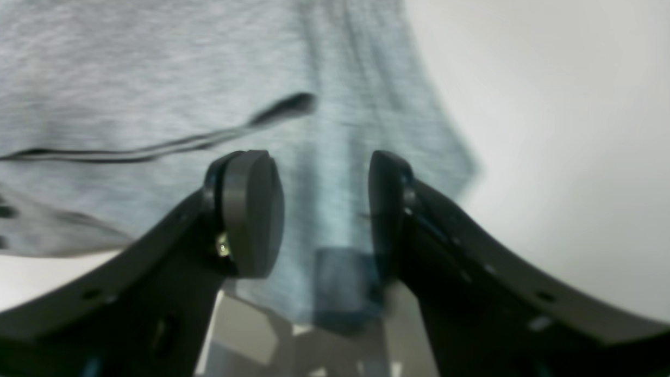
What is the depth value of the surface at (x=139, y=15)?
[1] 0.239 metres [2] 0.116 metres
[2]
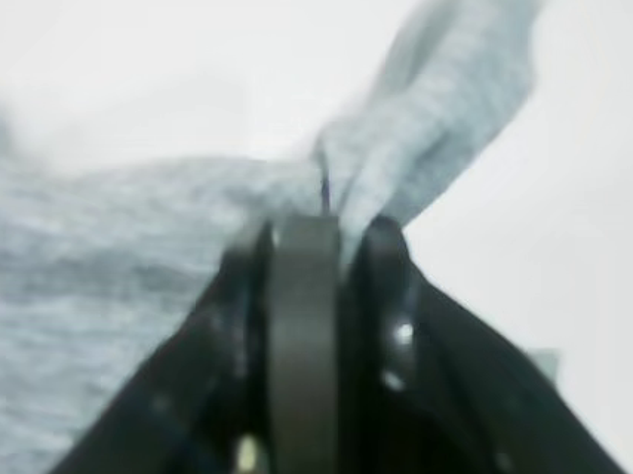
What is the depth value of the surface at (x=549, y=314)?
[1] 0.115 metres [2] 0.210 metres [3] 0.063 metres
[2]
